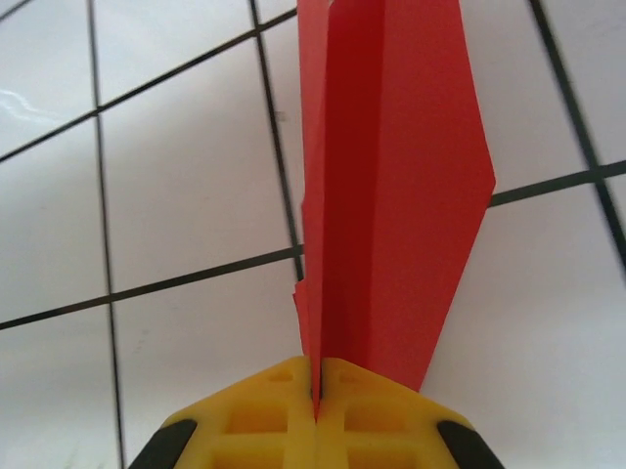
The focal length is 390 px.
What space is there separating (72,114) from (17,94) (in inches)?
2.26

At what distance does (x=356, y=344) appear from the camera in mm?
135

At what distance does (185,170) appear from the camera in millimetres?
175

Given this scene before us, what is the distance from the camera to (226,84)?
0.172 meters

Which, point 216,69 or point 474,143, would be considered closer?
point 474,143

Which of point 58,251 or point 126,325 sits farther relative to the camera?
point 58,251

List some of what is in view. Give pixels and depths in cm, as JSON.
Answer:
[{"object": "red paper plane", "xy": [391, 187], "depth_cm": 13.5}]

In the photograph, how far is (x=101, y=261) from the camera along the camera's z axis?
18.9 centimetres

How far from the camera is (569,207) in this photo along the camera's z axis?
0.115 m

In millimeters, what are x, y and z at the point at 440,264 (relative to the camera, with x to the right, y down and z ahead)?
(43, 9, 127)

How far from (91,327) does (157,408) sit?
0.055 m

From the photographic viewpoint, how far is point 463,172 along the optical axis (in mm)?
127

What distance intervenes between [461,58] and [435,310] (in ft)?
0.283

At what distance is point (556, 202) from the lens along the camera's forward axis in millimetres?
116

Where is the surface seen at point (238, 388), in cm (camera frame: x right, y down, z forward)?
(-1.4, 3.0, 7.5)

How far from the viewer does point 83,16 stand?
0.219 m

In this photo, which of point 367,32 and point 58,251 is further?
point 58,251

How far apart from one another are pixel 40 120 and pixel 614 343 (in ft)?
0.937
